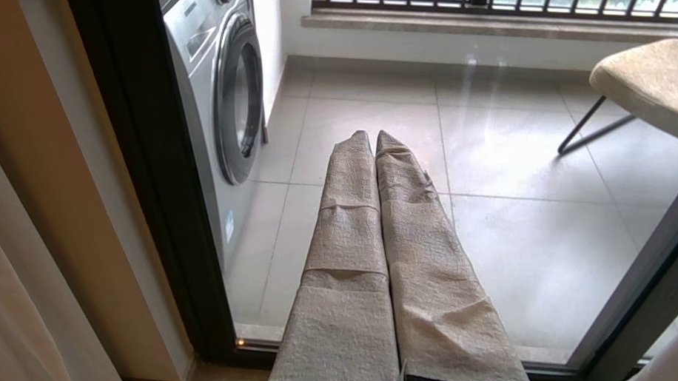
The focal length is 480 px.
Find the distance between point x=555, y=51 and the camera. No need to be exact.
Answer: 2.1 metres.
Need to know the nearer one: point x=620, y=317 or point x=418, y=111.
Answer: Going with point x=620, y=317.
Depth-wise, point x=87, y=369 or point x=527, y=69: which comes first?
Answer: It's point x=87, y=369.
How far back from the lens is point x=437, y=25? No need to be exact.
Answer: 2.1 metres from the camera.
depth of point x=430, y=133
No need to be exact.
Answer: About 1.9 metres from the camera.
